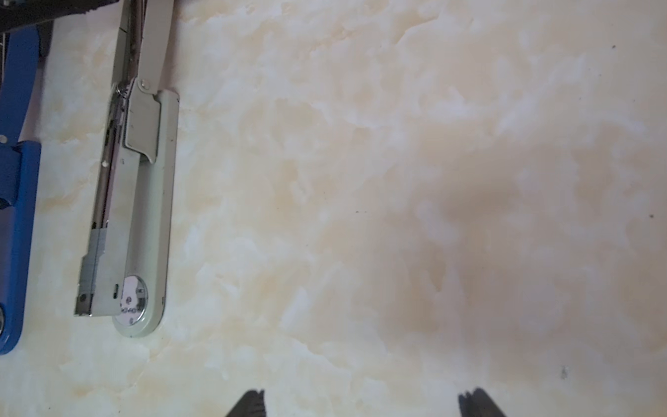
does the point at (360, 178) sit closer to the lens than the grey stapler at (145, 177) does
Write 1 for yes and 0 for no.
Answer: 1
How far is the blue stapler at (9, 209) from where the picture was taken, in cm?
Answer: 27.8 cm.
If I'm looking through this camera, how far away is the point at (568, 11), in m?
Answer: 0.159 m.
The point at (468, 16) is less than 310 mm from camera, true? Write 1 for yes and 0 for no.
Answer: 1
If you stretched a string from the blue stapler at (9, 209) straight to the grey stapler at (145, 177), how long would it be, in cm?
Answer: 12.6 cm.
